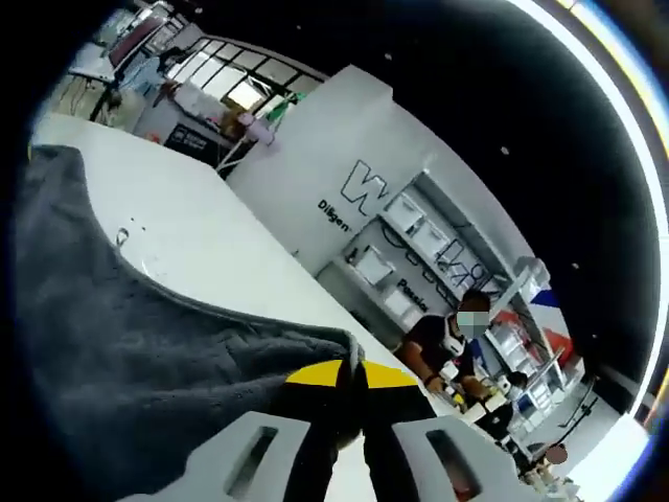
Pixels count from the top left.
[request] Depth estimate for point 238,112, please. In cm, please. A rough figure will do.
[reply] 195
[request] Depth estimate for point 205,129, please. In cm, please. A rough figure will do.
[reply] 162
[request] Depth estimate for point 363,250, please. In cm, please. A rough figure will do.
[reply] 248
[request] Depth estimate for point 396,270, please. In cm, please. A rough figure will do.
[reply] 248
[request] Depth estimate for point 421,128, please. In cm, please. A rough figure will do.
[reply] 226
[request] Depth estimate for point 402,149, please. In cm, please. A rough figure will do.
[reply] 232
